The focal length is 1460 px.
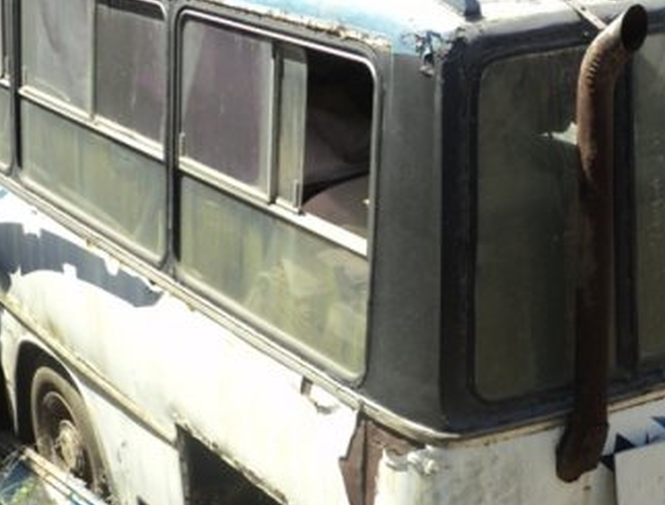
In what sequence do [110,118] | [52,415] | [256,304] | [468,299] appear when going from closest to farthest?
1. [468,299]
2. [256,304]
3. [110,118]
4. [52,415]

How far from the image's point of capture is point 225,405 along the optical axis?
180 inches

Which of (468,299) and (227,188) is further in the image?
(227,188)

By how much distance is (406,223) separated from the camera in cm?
368

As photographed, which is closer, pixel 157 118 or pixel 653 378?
pixel 653 378

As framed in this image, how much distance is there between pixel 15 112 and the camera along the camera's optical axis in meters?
6.02

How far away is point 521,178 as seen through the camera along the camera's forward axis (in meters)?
3.72

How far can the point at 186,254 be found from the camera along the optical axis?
15.7 ft

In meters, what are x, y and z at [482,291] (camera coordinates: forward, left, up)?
(3.68, -0.38, -0.10)

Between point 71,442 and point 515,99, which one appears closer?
point 515,99

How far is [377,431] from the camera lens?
384 cm

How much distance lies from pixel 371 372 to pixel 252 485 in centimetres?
105

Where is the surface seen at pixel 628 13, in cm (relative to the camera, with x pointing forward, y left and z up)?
(339, -68, 55)

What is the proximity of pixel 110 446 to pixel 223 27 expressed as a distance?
6.19 ft

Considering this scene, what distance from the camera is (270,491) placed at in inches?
172

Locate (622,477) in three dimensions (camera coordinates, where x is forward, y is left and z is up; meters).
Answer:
(3.88, -0.78, -0.60)

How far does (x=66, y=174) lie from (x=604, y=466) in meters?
2.62

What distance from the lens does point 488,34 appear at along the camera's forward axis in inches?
141

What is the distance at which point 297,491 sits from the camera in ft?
13.9

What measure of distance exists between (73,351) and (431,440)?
94.1 inches

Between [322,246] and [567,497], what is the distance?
3.16 ft

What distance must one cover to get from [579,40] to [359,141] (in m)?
0.92

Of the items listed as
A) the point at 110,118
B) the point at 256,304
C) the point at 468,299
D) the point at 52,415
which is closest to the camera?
the point at 468,299
